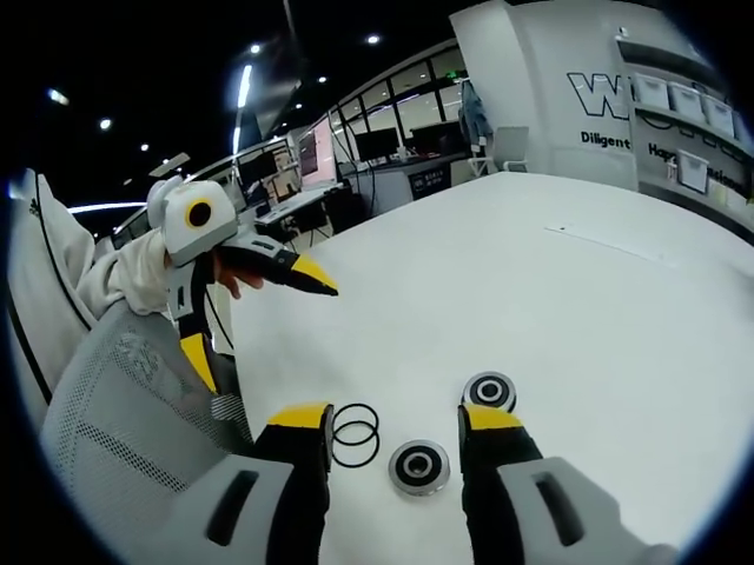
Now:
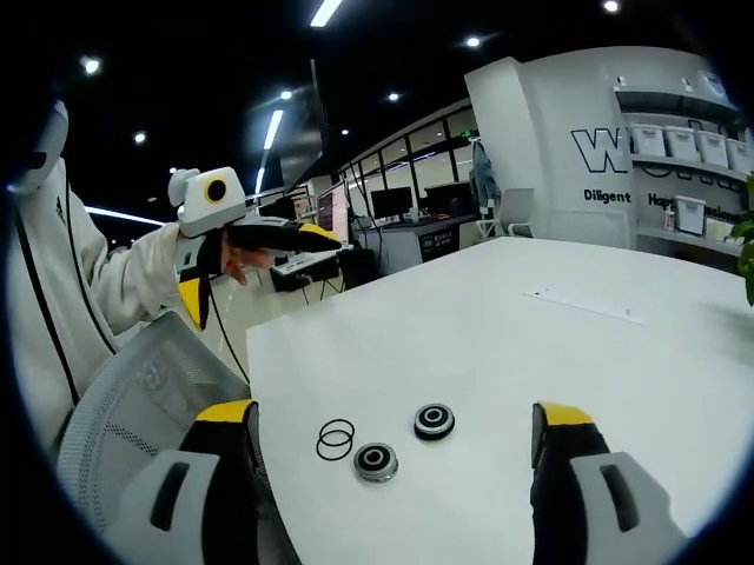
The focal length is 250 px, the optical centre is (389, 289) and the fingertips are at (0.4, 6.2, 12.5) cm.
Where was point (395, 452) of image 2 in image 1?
[448, 454]
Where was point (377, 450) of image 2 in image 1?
[422, 453]
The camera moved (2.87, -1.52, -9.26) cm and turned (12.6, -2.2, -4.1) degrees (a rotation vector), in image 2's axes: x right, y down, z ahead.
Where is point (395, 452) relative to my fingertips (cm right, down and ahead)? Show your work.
Same point in image 1: (448, 454)
Lens distortion: significant, but it mostly cancels in the depth
Without the rotation = (448, 454) rotated by (-12.6, 2.2, 4.1) degrees = (455, 556)
Disparity in y = 556 - 452 = 104 px
Pixels from centre = 556 - 289 = 267 px
Depth = (focal length * move down - pixels from centre * move ahead) / disparity = (250 * (-1.52) - 267 * (-9.26)) / 104 = (-380 - (-2472.42)) / 104 = 2092.42 / 104 = 20.1 cm
Right of the camera: about 0.6 cm
Down from the camera: about 15.6 cm
From the fingertips = (right, down, depth) - fingertips = (0.6, 15.6, 20.1) - (0.4, 6.2, 12.5) = (0.2, 9.4, 7.6) cm
Would the fingertips close on that exact spot? no
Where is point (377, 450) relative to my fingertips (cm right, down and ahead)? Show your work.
Same point in image 1: (422, 453)
Lens distortion: significant, but it mostly cancels in the depth
Without the rotation = (422, 453) rotated by (-12.6, 2.2, 4.1) degrees = (423, 551)
Disparity in y = 551 - 450 = 101 px
Pixels from centre = 551 - 289 = 262 px
Depth = (focal length * move down - pixels from centre * move ahead) / disparity = (250 * (-1.52) - 262 * (-9.26)) / 101 = (-380 - (-2426.12)) / 101 = 2046.12 / 101 = 20.3 cm
Right of the camera: about -1.1 cm
Down from the camera: about 15.4 cm
From the fingertips = (right, down, depth) - fingertips = (-1.1, 15.4, 20.3) - (0.4, 6.2, 12.5) = (-1.5, 9.2, 7.8) cm
Would the fingertips close on that exact spot? no
